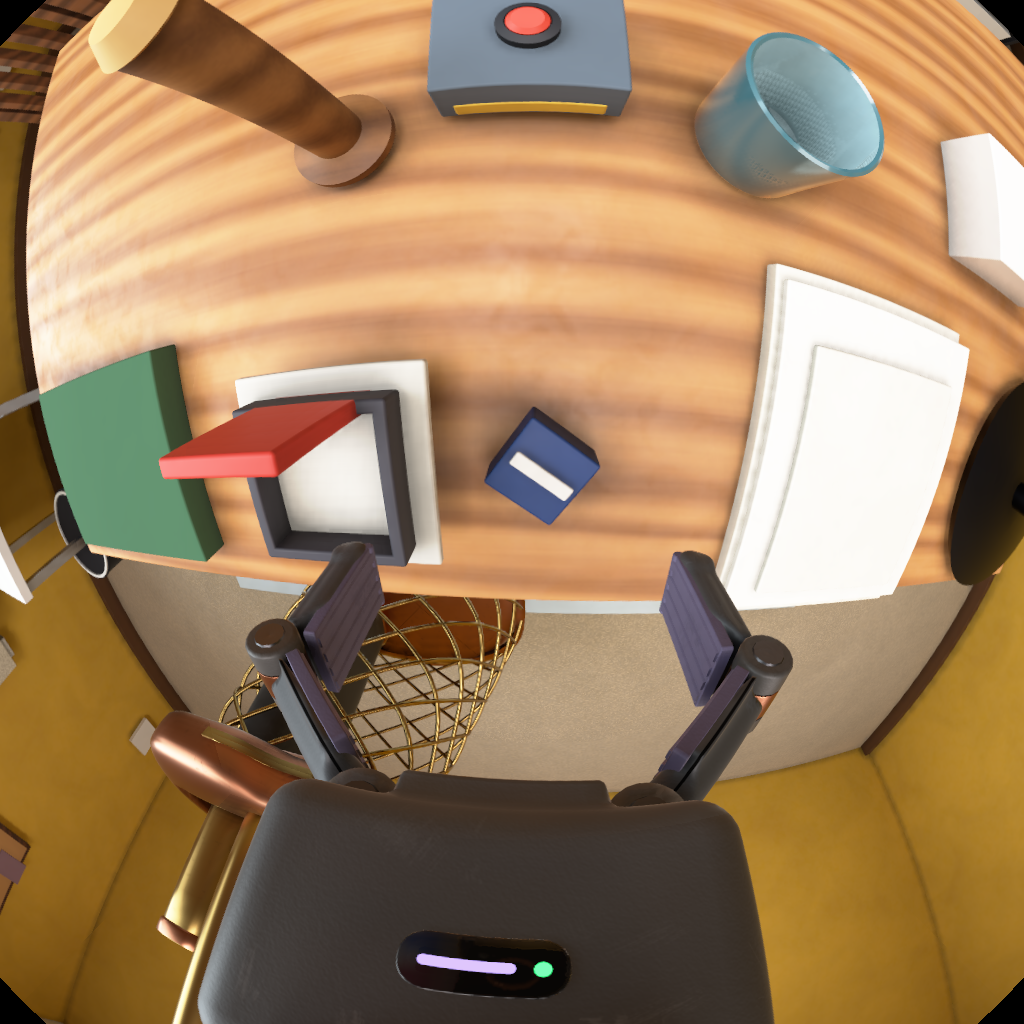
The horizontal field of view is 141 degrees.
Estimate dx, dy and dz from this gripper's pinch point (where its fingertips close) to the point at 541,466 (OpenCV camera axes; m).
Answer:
(0.015, -0.050, 0.124)

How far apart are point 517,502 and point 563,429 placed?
5.7cm

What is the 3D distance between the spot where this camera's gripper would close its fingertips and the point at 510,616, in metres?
1.000

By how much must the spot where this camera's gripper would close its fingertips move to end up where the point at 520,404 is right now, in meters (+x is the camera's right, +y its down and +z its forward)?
(0.003, -0.093, 0.138)

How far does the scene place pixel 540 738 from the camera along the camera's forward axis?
1.729 m

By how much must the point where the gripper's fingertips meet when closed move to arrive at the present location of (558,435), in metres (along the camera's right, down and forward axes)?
(0.025, -0.068, 0.115)

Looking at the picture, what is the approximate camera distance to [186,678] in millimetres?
1859

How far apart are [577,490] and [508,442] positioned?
55 mm

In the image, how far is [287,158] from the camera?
0.189m

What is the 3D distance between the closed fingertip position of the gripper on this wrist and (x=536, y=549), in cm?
19.2

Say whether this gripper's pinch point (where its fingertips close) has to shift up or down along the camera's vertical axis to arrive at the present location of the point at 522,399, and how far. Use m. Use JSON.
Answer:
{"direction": "up", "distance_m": 0.097}

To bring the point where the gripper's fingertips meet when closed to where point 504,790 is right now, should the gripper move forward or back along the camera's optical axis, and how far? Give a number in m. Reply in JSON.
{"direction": "back", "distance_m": 0.082}

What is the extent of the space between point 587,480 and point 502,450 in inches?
2.33

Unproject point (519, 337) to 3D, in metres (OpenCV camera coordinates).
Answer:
(0.005, -0.112, 0.252)

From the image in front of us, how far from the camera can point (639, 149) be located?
18.4 centimetres

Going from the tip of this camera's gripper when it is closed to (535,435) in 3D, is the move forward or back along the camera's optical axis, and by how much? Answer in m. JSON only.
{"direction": "forward", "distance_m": 0.115}

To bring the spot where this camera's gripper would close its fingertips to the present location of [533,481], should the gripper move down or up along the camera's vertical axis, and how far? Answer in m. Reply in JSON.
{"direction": "up", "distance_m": 0.041}

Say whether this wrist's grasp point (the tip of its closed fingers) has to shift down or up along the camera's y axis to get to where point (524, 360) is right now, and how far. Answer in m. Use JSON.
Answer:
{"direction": "up", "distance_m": 0.120}

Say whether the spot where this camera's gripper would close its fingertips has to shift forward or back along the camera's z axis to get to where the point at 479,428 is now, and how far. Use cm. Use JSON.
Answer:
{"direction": "forward", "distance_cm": 14.8}

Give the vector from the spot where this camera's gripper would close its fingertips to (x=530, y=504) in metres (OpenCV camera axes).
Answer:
(0.009, -0.026, 0.137)
